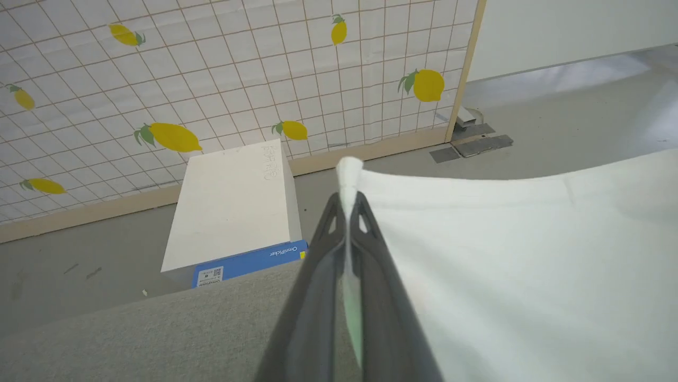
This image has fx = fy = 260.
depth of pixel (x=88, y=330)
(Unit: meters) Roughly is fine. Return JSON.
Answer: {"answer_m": 0.18}
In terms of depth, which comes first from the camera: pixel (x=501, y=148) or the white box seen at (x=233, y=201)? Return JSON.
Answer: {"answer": "white box seen at (x=233, y=201)"}
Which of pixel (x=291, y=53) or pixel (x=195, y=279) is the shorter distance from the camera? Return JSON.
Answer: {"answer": "pixel (x=195, y=279)"}
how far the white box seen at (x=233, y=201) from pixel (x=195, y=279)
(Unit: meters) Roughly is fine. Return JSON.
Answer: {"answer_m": 0.16}
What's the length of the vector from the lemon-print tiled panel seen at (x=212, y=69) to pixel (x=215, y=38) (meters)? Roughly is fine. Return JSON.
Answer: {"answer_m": 0.06}
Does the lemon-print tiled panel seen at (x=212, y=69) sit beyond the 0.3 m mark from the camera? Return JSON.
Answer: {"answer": true}
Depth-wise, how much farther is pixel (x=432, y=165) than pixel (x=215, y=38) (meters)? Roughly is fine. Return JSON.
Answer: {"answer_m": 0.27}
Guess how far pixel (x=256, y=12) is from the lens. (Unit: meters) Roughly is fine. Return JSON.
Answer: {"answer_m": 0.45}
